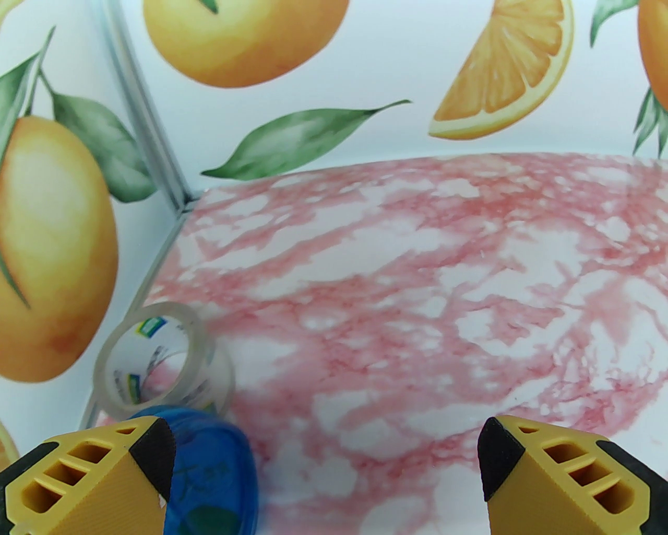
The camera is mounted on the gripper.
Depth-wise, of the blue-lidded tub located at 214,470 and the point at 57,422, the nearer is the blue-lidded tub located at 214,470.
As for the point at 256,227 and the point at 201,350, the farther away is the point at 256,227.
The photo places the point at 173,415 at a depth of 154 millimeters.
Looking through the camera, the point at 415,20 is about 326 millimeters away.
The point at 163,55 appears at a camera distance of 368 millimeters.
